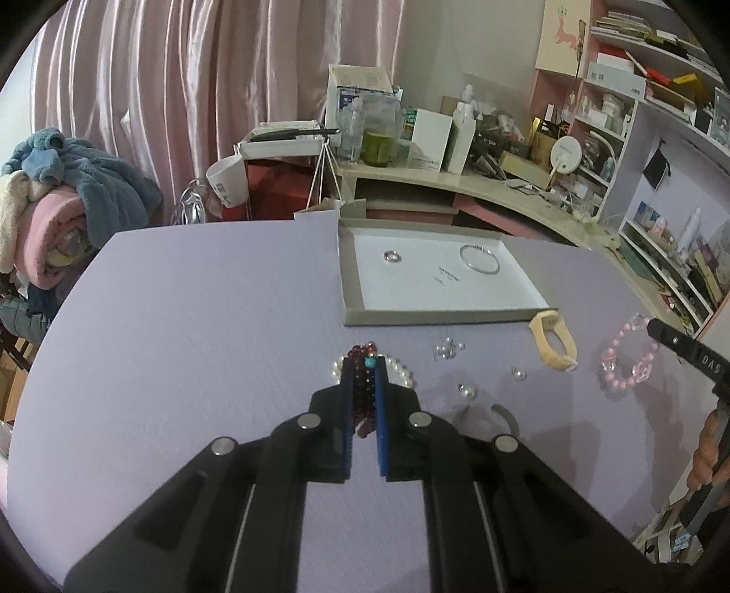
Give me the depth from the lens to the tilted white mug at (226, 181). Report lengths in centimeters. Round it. 54 cm from the camera.
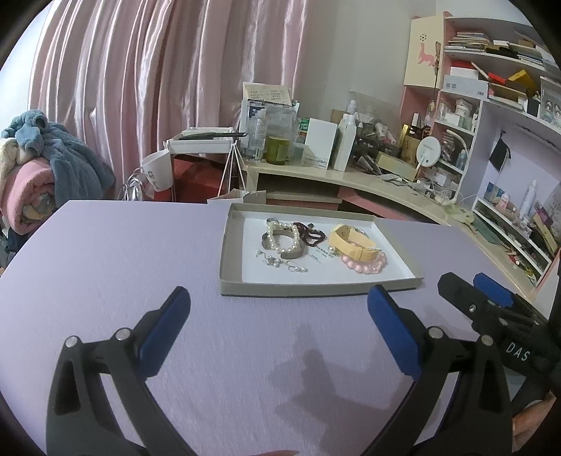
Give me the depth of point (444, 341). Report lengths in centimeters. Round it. 6 cm from the camera.
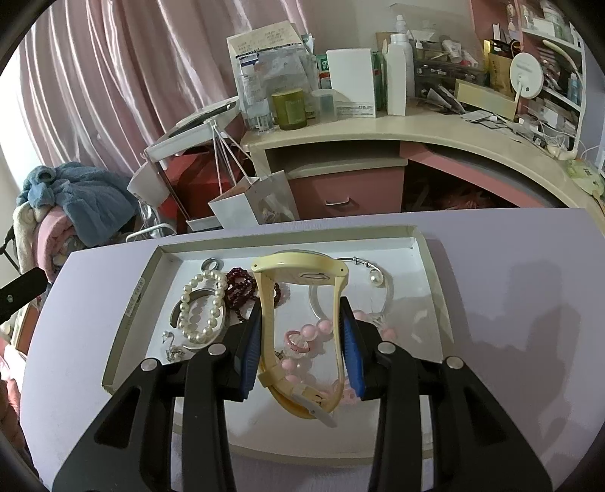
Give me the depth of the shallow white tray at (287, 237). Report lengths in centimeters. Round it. 23 cm from the camera.
